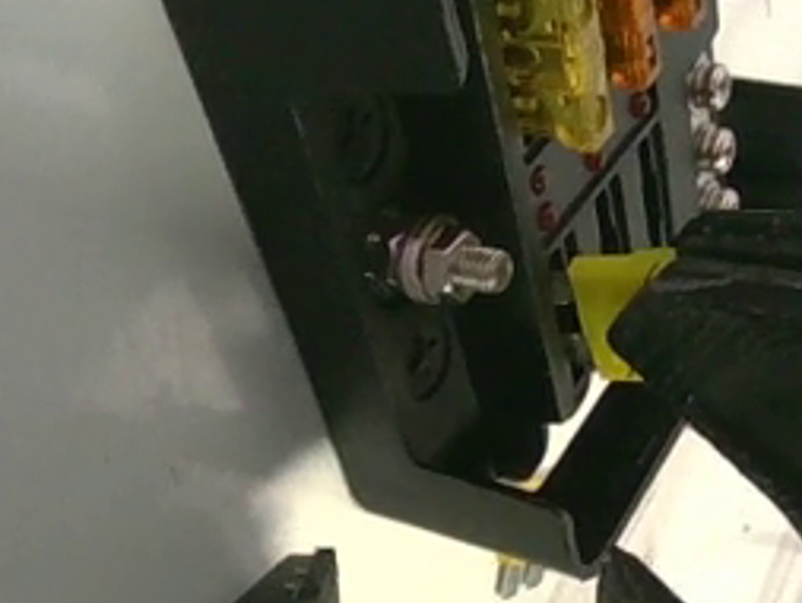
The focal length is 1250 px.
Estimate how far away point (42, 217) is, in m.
0.11
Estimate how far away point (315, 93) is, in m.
0.12
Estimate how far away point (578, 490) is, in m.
0.15
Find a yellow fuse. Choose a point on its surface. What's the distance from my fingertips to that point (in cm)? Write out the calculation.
Where the fingertips would meet: pixel (413, 567), depth ≈ 15.0 cm
Yellow fuse: pixel (546, 7), depth ≈ 12.1 cm
Forward = object depth − fingertip depth = 12.1 − 15.0 = -2.9 cm
Right of the fingertips ≈ 1.4 cm
Down from the fingertips ≈ -5.8 cm
Straight-line distance = √(forward² + right² + down²) = √((-2.9)² + 1.4² + (-5.8)²) = 6.6 cm
